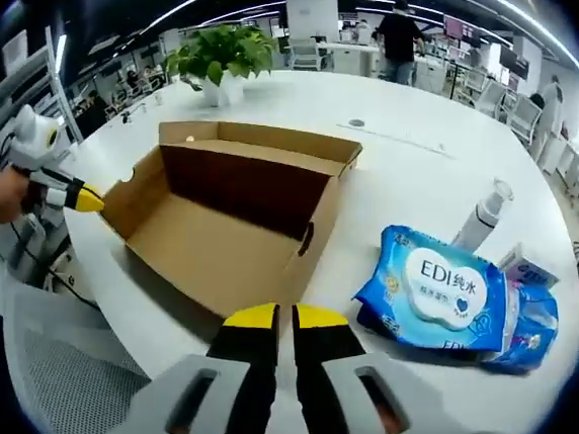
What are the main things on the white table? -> Cardboard box, potted plant, blue packs, pump bottle, small carton
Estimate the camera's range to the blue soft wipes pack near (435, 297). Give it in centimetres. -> The camera is 15.4cm from the blue soft wipes pack near (435, 297).
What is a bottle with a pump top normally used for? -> It is used to dispense a liquid, such as lotion or sanitizer, by pressing the top.
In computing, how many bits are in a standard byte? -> Eight bits
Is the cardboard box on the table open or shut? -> The cardboard box is open.
